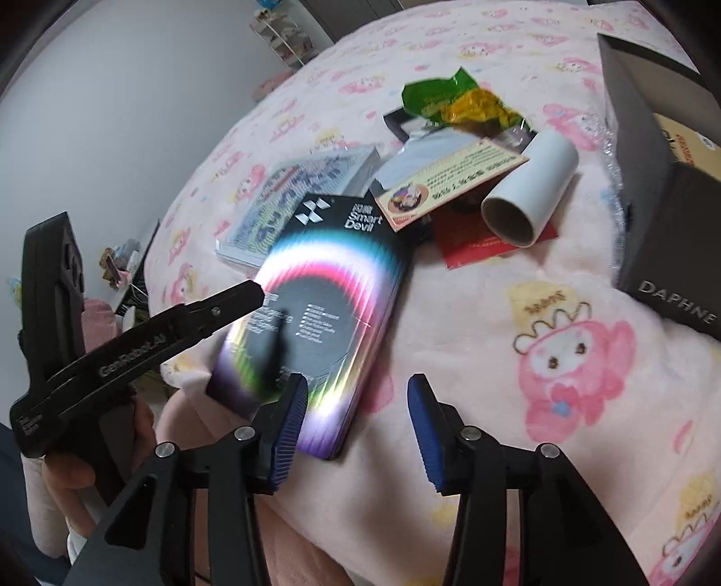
From the camera, how far is the point at (335, 301)?
approximately 18 cm

Order the point at (276, 513) and the point at (216, 135) by distance to the camera: which is closest?
the point at (276, 513)

Depth-wise, the point at (304, 206) or the point at (396, 255): which comes first?
the point at (396, 255)

